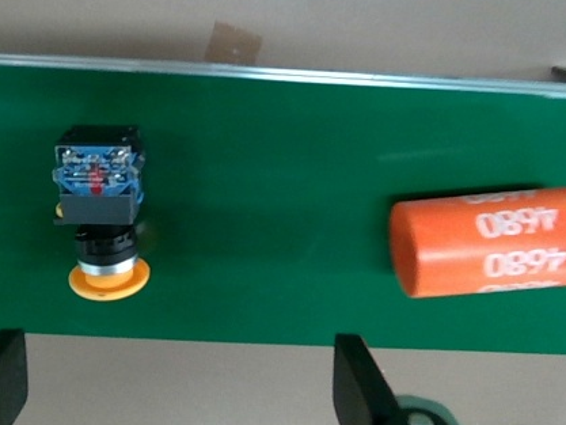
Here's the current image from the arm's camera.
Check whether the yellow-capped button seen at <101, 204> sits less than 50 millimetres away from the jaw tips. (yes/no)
no

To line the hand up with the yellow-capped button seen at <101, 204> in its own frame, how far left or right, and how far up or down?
39 millimetres left, then 32 millimetres up

